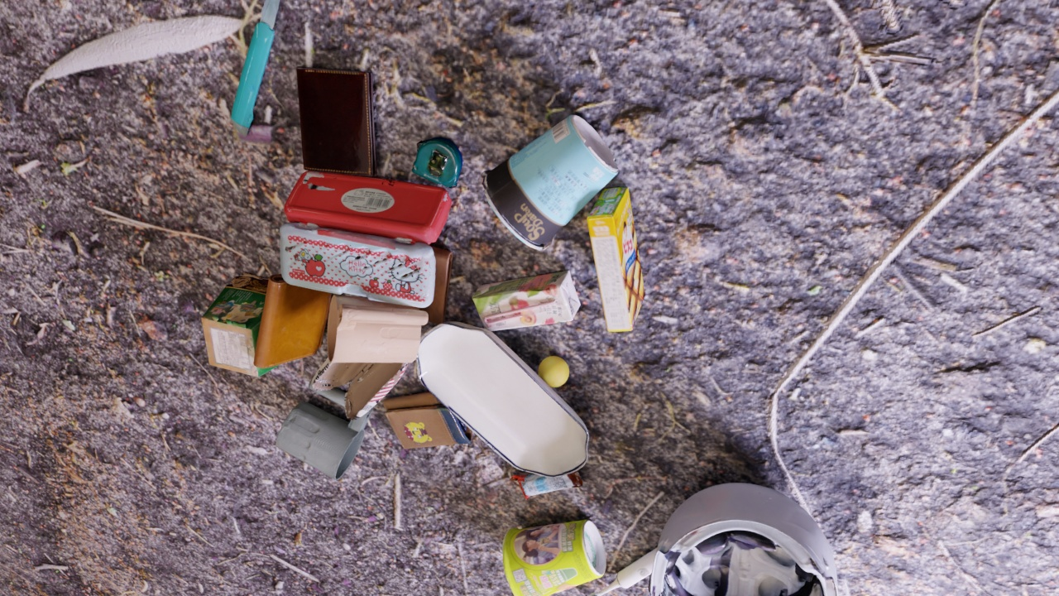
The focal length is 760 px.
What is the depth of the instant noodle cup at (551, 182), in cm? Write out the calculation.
Edges: (501, 222), (605, 143)
True size ≈ 14.1 cm
Size in the image = √((605 − 501)² + (222 − 143)²) = 131 px
Depth = focal length × true size ÷ size in the image = 760 × 14.1 ÷ 131 = 81.8 cm
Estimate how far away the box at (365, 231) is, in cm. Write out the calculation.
Edges: (280, 230), (434, 256)
True size ≈ 18.7 cm
Size in the image = √((434 − 280)² + (256 − 230)²) = 156 px
Depth = focal length × true size ÷ size in the image = 760 × 18.7 ÷ 156 = 91.1 cm
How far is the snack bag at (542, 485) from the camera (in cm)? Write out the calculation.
Edges: (511, 478), (580, 476)
True size ≈ 9.8 cm
Size in the image = √((580 − 511)² + (478 − 476)²) = 69 px
Depth = focal length × true size ÷ size in the image = 760 × 9.8 ÷ 69 = 107.9 cm
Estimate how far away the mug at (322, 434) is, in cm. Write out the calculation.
Edges: (344, 392), (304, 462)
True size ≈ 12.0 cm
Size in the image = √((344 − 304)² + (462 − 392)²) = 81 px
Depth = focal length × true size ÷ size in the image = 760 × 12.0 ÷ 81 = 112.6 cm
